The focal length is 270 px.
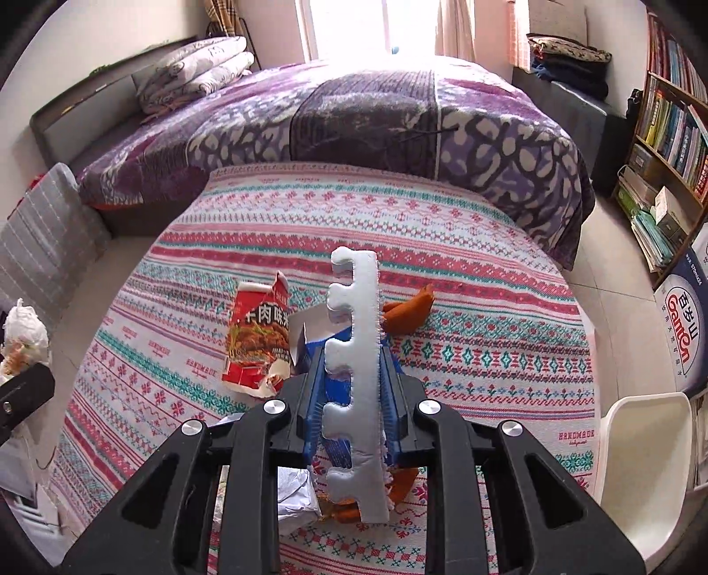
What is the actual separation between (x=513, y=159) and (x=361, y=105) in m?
0.273

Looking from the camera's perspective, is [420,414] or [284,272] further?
[284,272]

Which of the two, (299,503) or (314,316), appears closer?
(299,503)

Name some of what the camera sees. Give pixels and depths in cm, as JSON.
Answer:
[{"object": "notched white foam strip", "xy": [354, 376], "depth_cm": 11.0}, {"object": "torn red wrapper", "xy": [259, 336], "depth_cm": 19.6}]

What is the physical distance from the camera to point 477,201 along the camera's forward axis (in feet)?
1.133

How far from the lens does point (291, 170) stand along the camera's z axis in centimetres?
42.1

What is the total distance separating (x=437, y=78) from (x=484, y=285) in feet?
2.082

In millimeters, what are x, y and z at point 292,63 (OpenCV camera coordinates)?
(-561, -2062, 1805)

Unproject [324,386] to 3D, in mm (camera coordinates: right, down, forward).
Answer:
(-12, 38, 102)

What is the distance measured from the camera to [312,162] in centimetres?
42.9

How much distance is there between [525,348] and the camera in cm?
20.7

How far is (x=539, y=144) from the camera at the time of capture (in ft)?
1.073

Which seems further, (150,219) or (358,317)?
(150,219)

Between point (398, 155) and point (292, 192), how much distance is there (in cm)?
18.2

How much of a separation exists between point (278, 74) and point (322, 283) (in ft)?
4.477

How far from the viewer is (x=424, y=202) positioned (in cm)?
33.9

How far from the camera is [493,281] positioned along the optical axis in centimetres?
25.3

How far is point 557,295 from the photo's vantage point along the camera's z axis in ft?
0.800
